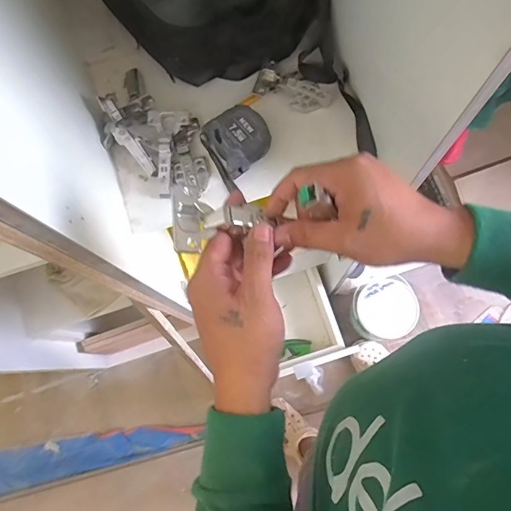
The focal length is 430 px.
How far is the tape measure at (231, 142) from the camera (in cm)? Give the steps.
Endpoints: (220, 113), (257, 161)
True size ~ 8.6 cm
Size in pixels = sqrt((257 - 220)**2 + (161 - 113)**2) = 61 px
Depth = focal length * true size / size in pixels = 430 * 8.6 / 61 = 60.6 cm
